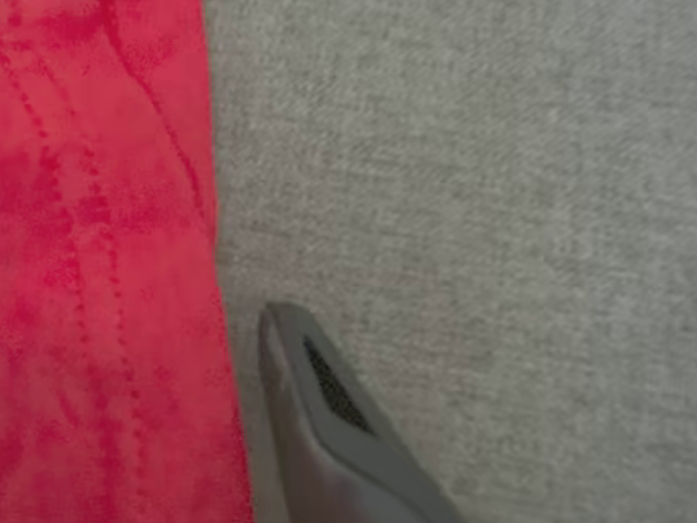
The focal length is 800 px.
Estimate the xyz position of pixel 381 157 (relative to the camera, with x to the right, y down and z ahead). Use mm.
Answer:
(4, -15, 120)

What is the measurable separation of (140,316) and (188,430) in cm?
1.7

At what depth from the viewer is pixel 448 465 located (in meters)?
0.108

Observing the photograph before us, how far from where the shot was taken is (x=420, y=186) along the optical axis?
0.119 meters

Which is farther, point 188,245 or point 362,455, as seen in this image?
point 188,245

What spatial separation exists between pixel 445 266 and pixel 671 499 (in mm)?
39

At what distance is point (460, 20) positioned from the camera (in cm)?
12.8

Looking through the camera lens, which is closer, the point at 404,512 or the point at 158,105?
the point at 404,512

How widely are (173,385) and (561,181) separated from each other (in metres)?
0.060

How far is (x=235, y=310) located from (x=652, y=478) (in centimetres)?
5.6

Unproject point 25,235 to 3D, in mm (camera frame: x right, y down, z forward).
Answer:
(-44, -4, 105)

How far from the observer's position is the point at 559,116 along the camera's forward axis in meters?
0.123

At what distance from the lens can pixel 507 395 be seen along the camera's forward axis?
0.111 meters

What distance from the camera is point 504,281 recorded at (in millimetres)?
116

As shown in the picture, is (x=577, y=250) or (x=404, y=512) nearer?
(x=404, y=512)

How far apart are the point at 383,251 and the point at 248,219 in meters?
0.019

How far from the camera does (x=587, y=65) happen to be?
4.95 inches

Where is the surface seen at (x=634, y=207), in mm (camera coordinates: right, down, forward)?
(37, -7, 120)

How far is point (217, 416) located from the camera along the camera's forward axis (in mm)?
105

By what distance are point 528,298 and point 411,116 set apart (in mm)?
31

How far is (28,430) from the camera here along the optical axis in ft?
0.324
